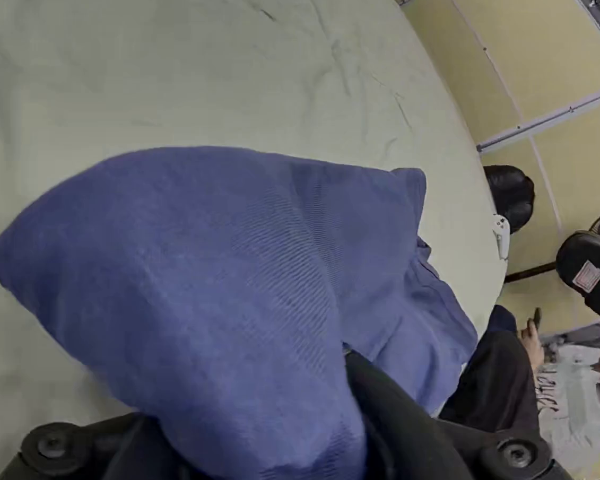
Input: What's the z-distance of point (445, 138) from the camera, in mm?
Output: It's about 585 mm away.
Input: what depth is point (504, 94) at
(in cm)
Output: Depth: 113.2 cm.
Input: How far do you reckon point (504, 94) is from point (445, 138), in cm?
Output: My estimate is 99.2 cm.
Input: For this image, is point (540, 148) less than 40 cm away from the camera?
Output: no
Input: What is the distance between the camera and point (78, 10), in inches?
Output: 3.7 in or so.
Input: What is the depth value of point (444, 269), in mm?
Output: Approximately 355 mm.
